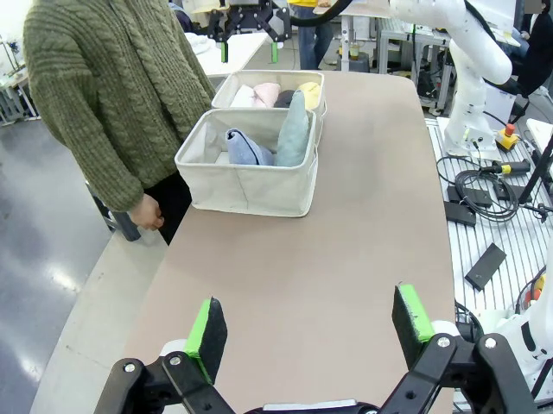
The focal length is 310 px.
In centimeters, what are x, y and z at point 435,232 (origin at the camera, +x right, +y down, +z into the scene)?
(34.6, 4.7, 61.3)

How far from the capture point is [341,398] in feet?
1.405

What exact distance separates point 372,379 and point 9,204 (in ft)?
10.937

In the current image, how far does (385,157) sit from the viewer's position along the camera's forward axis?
780 mm

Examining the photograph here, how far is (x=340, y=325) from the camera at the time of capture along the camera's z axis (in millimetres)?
512

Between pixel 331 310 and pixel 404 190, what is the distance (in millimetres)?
348

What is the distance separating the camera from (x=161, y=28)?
0.650 m

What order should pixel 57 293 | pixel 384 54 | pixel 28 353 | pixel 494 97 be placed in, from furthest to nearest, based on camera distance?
pixel 384 54 → pixel 494 97 → pixel 57 293 → pixel 28 353

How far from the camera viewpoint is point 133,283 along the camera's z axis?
1.612 meters

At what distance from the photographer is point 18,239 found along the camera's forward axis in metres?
1.972

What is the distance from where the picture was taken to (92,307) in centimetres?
151.9

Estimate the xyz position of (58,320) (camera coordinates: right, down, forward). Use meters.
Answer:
(-1.306, 0.663, 1.491)

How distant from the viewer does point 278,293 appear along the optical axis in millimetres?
566

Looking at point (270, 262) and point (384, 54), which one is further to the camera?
point (384, 54)

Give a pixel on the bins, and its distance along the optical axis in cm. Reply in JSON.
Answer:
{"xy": [247, 185], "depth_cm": 62.9}

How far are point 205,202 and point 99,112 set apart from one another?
323 millimetres

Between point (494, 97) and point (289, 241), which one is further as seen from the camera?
point (494, 97)

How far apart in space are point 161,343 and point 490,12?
2.703 metres
